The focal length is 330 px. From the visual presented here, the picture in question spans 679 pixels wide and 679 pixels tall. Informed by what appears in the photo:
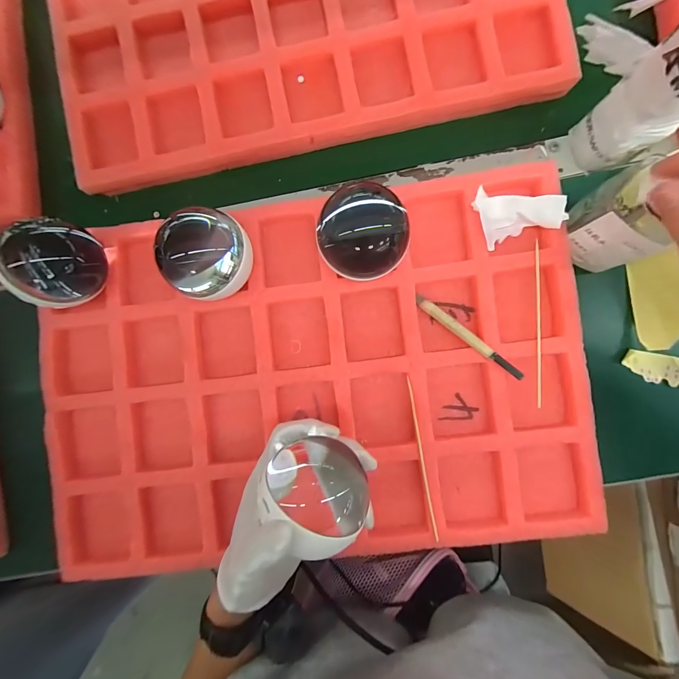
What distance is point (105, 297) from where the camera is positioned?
30.5cm

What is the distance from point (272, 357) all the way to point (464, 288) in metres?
0.191

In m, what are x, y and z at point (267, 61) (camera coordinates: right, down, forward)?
(-0.072, -0.276, 0.325)

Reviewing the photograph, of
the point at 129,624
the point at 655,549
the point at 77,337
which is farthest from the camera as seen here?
the point at 129,624

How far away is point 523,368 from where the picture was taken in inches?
11.36

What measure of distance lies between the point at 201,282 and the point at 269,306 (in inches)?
2.81

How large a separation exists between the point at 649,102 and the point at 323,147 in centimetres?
26.2

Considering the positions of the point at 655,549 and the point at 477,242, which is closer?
the point at 477,242

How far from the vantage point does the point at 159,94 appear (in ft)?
1.095

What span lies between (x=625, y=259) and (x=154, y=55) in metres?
0.484

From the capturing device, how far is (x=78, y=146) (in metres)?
0.327

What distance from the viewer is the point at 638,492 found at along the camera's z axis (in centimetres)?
61.7

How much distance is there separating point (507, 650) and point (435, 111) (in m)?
0.473

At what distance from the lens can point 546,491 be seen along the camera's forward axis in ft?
0.971

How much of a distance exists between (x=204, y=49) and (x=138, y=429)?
1.247ft

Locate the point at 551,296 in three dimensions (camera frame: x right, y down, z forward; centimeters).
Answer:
(19.5, -3.9, 30.0)

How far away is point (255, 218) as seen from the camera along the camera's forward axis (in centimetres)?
30.8

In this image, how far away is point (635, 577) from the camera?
62.7 cm

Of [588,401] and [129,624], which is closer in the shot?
[588,401]

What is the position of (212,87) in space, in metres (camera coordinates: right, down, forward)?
(-0.125, -0.249, 0.323)

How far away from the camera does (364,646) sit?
1.029 ft

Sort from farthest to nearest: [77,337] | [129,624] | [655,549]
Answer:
[129,624] > [655,549] > [77,337]
